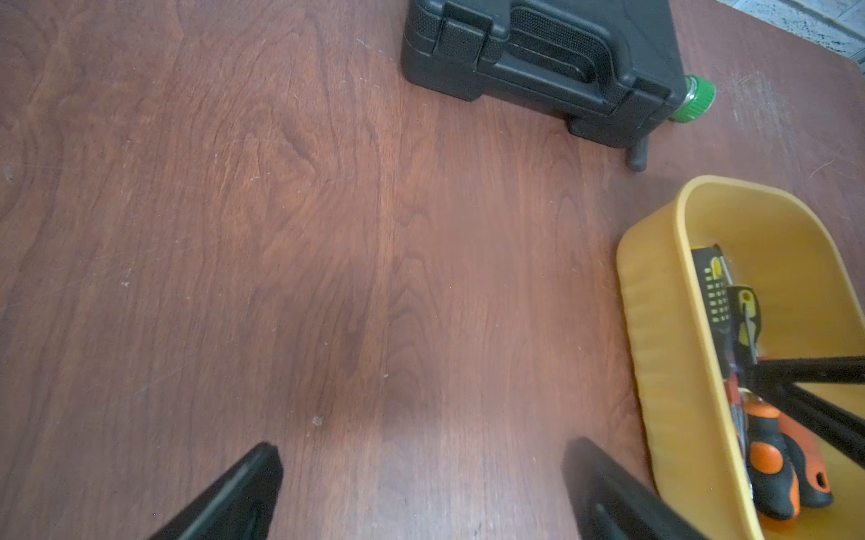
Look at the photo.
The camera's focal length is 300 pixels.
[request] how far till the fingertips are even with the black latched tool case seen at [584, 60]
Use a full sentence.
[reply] Moving straight along its axis, the tool tip reaches the level of the black latched tool case seen at [584, 60] after 23.4cm.
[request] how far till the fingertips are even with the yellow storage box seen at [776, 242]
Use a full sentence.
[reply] Moving straight along its axis, the tool tip reaches the level of the yellow storage box seen at [776, 242] after 18.1cm.
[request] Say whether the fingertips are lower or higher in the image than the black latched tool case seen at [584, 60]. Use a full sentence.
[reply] In the image, the fingertips appear lower than the black latched tool case seen at [584, 60].
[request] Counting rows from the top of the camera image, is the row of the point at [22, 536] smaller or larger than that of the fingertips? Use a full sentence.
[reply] The row number is larger for the point at [22, 536].
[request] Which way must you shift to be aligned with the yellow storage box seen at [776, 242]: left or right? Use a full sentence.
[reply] In the photo, the yellow storage box seen at [776, 242] is found to the right of the gripper.
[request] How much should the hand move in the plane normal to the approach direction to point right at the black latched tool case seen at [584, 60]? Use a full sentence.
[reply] In the gripper frame, pointing the fingers straight at the black latched tool case seen at [584, 60] calls for a shift of 13.0cm right and 12.4cm up.
